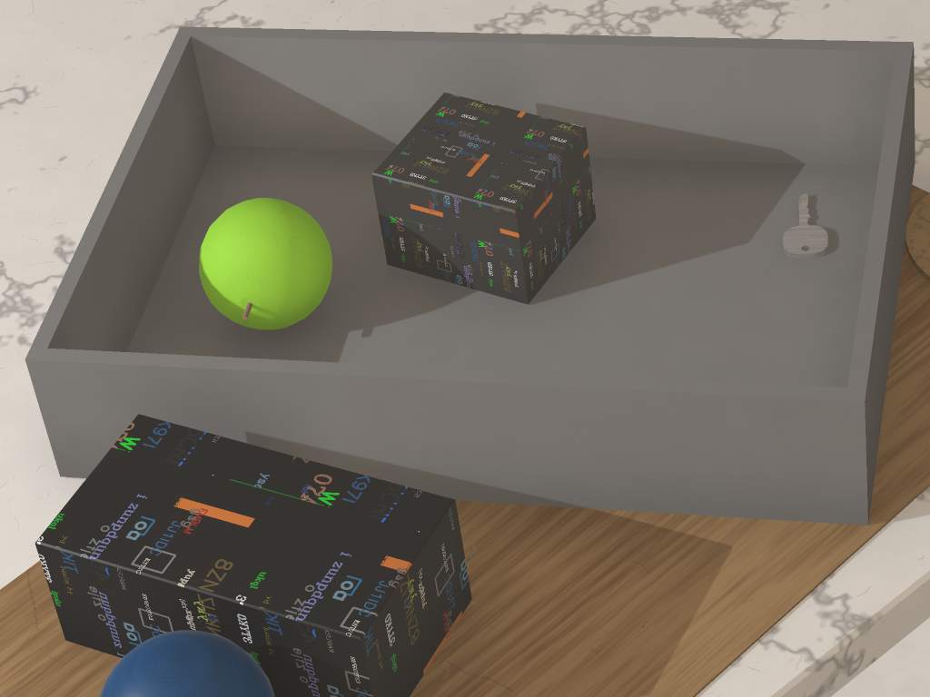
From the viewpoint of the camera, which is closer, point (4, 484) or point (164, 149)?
point (4, 484)

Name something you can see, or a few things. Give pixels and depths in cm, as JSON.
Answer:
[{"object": "key", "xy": [805, 236], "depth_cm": 136.1}]

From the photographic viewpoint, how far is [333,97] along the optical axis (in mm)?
1441

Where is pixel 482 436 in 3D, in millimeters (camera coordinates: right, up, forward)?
(8, -40, 1228)

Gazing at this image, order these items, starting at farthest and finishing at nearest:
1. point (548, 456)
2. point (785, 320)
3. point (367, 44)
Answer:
point (367, 44) > point (785, 320) > point (548, 456)

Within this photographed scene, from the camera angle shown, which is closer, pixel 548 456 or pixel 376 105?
pixel 548 456

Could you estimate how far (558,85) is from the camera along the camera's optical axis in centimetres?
140.6

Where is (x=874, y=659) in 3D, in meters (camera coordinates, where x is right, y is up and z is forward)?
(0.177, -0.135, 1.194)

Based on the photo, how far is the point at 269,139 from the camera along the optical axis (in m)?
1.469

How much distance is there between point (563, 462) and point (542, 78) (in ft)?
0.848

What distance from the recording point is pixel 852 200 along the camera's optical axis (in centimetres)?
138.3

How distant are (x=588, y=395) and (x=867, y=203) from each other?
0.252 metres

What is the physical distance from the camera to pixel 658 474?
48.11 inches

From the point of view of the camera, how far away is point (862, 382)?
1177 millimetres

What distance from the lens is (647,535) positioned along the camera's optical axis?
4.030 feet

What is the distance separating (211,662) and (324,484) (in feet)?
0.370

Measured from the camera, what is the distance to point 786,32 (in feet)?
4.933

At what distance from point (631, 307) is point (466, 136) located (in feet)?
0.389
